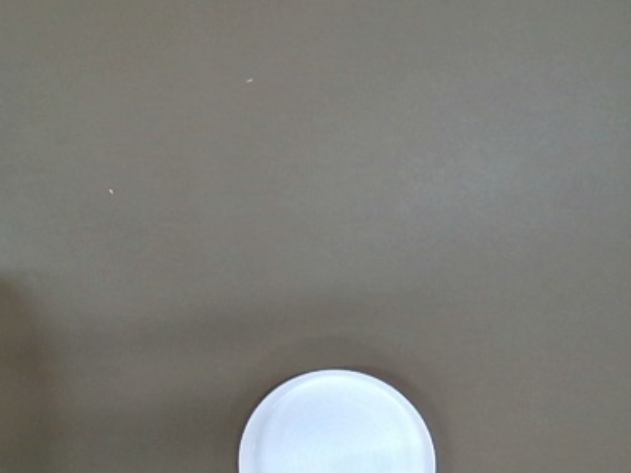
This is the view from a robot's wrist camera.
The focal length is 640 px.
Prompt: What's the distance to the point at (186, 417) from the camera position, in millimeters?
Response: Depth: 613 mm.

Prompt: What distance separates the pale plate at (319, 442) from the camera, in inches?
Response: Approximately 23.6 in.

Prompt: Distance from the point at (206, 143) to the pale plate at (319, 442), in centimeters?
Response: About 30.1 cm apart.

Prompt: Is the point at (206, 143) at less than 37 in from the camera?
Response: yes

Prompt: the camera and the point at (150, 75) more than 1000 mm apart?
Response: no

